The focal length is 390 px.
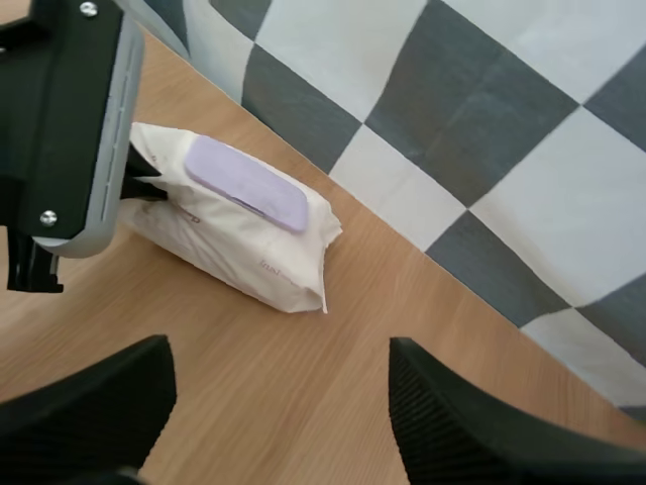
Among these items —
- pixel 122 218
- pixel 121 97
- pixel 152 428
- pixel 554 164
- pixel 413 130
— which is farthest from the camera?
pixel 413 130

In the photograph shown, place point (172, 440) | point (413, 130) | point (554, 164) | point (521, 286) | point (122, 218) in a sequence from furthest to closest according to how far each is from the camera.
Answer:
point (521, 286), point (413, 130), point (554, 164), point (122, 218), point (172, 440)

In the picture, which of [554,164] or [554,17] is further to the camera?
[554,164]

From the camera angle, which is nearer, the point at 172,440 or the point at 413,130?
the point at 172,440

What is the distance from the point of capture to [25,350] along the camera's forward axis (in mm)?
282

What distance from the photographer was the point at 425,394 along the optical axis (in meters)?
0.086

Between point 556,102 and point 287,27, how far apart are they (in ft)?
0.932

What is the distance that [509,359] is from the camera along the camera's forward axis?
0.461 meters

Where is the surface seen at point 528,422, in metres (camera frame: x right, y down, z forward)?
(0.036, 0.031, 0.068)

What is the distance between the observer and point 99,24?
0.549ft

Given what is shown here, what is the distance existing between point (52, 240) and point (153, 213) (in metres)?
0.149

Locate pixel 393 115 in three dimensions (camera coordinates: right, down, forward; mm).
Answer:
(74, -143, 426)

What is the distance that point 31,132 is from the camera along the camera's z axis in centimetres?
16.6

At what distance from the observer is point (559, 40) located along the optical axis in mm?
304

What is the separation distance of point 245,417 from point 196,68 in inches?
17.48

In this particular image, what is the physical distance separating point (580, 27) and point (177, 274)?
0.386 m

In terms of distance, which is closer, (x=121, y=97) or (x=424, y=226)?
(x=121, y=97)

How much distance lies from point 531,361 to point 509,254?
5.64 inches

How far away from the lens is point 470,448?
6.5cm

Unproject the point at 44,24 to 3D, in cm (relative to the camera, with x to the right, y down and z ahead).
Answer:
(-11.9, -9.4, 16.5)

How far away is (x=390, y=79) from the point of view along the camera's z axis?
1.310ft

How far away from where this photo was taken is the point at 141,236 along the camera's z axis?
0.360 metres
